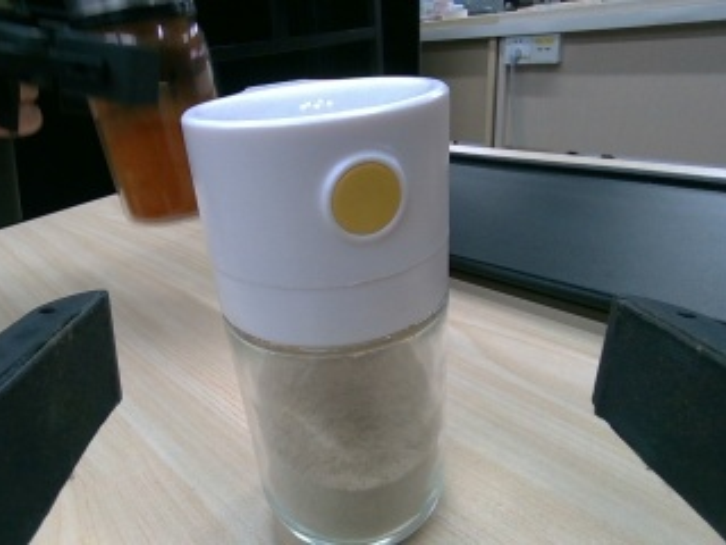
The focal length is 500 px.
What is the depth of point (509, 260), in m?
0.289
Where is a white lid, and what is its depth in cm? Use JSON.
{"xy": [321, 153], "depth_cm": 8.3}
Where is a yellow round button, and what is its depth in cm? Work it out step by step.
Location: (366, 191)
Opposite edges: (340, 224), (393, 171)
Size in the image = sqrt((393 - 340)^2 + (224 - 171)^2) = 75 px
Real size: about 1.3 cm
Distance = focal length * real size / size in the image = 500 * 1.3 / 75 = 8.7 cm
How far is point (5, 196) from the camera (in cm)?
26.9
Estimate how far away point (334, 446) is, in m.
0.118
